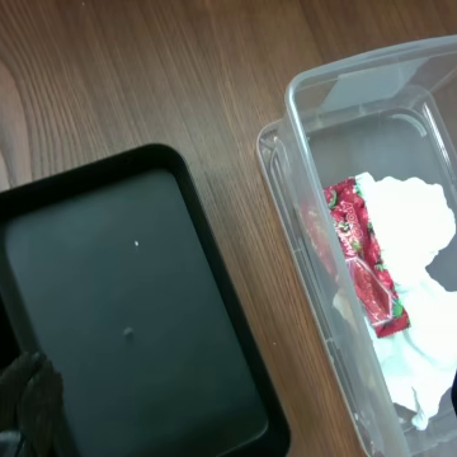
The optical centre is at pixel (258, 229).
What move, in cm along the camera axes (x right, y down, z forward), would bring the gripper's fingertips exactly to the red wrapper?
(9.9, 1.0, 25.0)
